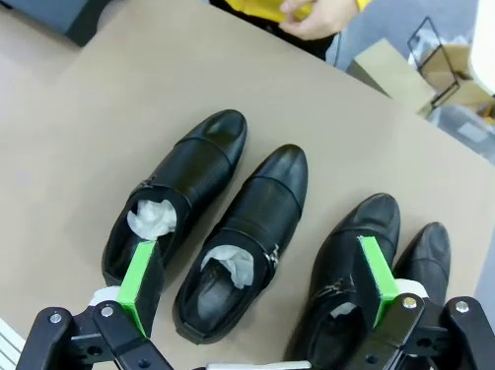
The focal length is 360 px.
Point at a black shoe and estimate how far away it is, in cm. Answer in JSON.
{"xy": [257, 224], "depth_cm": 38.1}
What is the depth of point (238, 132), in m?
0.460
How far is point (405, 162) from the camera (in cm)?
50.5
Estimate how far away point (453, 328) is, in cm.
8.2
